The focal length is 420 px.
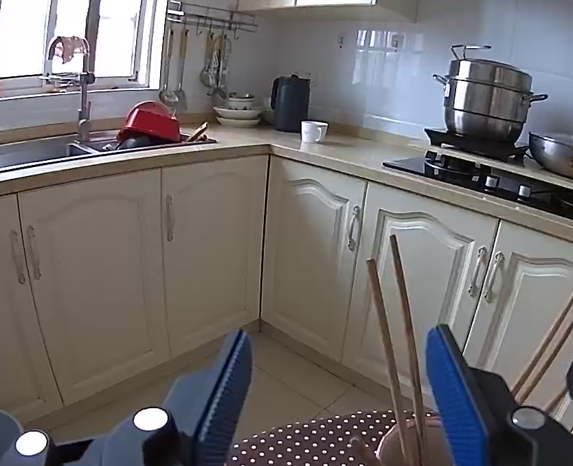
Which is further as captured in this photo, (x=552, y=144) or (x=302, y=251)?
(x=302, y=251)

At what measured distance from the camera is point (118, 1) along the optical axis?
1.697 meters

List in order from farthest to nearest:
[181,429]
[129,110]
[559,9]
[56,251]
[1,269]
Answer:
1. [129,110]
2. [559,9]
3. [56,251]
4. [1,269]
5. [181,429]

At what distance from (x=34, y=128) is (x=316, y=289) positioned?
4.075 feet

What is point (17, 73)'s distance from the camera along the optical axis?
1.373 metres

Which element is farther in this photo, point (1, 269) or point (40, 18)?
point (40, 18)

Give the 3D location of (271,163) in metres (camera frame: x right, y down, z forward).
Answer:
(-0.058, -0.250, 1.523)

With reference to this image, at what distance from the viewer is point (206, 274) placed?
144.8 centimetres

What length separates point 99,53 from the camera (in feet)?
5.644

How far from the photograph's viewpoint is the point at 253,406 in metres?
1.310

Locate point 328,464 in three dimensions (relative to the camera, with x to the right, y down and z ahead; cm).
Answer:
(3.5, 22.2, 36.1)

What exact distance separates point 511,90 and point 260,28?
151.8 cm

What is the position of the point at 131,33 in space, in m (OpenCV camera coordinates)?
(-0.781, -0.960, 1.808)

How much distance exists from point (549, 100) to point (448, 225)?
0.755 metres

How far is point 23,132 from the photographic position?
4.463 ft

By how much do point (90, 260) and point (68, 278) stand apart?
0.268 ft

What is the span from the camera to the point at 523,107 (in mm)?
1137

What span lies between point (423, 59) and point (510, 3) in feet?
1.549

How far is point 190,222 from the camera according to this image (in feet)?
4.415

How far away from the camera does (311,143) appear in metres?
1.556

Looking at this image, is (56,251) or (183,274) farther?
(183,274)

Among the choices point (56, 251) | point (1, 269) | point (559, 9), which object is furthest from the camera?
point (559, 9)

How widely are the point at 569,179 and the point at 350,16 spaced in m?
1.284
